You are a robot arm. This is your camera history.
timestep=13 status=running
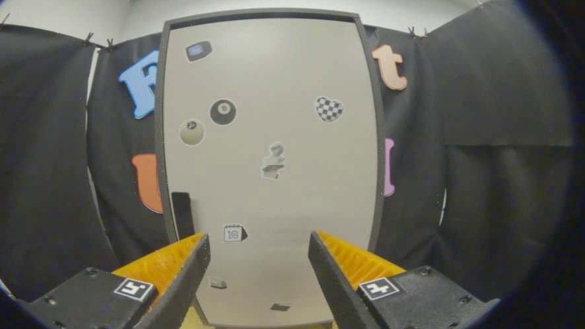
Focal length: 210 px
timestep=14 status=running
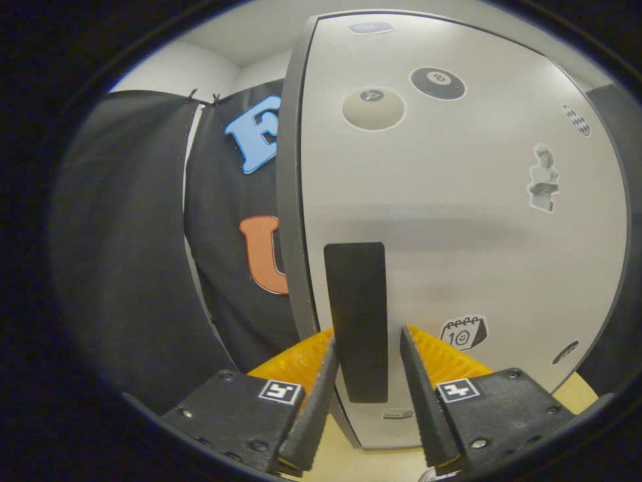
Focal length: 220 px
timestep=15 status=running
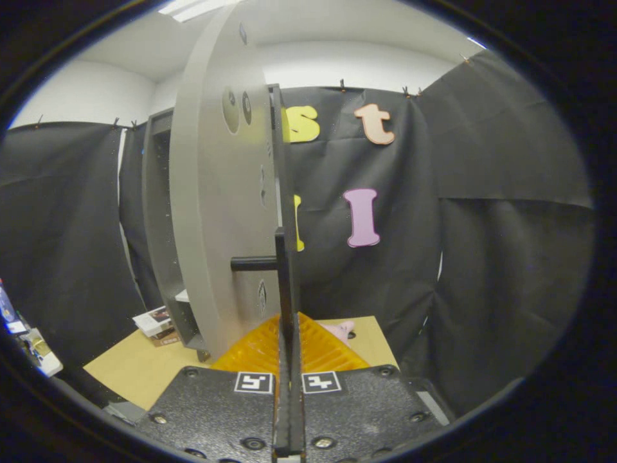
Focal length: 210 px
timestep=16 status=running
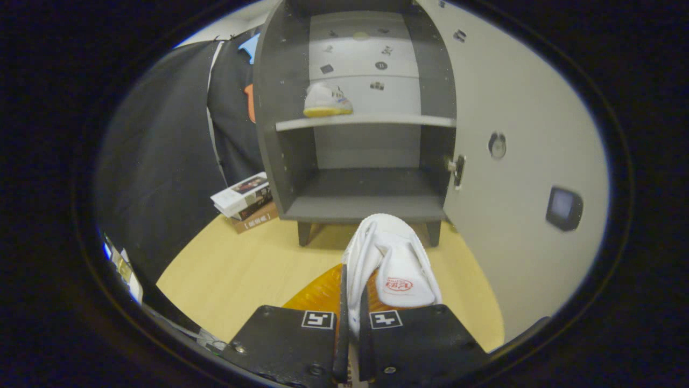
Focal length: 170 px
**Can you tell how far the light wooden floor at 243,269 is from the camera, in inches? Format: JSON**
{"result_in": 13.4}

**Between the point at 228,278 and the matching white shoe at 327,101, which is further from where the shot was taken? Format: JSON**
{"result": "point at 228,278"}

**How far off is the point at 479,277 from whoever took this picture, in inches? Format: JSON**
{"result_in": 10.7}

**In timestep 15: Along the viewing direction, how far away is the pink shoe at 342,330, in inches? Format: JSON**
{"result_in": 29.7}

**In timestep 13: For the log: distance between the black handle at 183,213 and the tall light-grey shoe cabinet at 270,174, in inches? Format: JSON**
{"result_in": 6.5}

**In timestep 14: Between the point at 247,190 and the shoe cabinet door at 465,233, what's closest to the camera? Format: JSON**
{"result": "shoe cabinet door at 465,233"}

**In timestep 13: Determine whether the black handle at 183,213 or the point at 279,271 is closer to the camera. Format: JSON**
{"result": "black handle at 183,213"}

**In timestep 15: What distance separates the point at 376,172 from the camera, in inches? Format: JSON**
{"result_in": 36.6}

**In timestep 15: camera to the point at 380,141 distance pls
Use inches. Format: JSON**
{"result_in": 35.3}

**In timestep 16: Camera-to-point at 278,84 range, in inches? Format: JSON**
{"result_in": 10.5}

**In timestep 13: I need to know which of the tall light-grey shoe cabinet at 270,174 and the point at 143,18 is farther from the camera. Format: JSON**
{"result": "point at 143,18"}

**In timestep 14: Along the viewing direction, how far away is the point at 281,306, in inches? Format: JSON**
{"result_in": 28.0}

